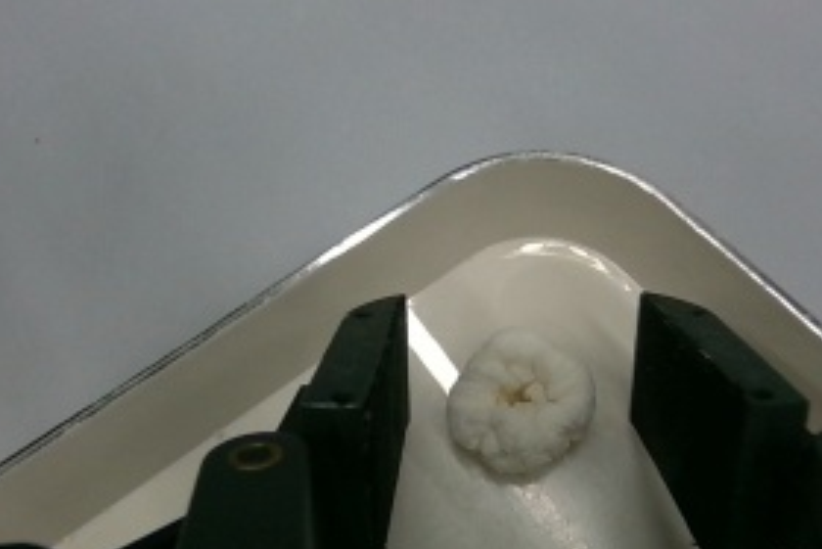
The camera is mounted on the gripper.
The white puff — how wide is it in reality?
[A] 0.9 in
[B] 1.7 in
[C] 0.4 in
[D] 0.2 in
A
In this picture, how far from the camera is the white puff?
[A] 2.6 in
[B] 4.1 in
B
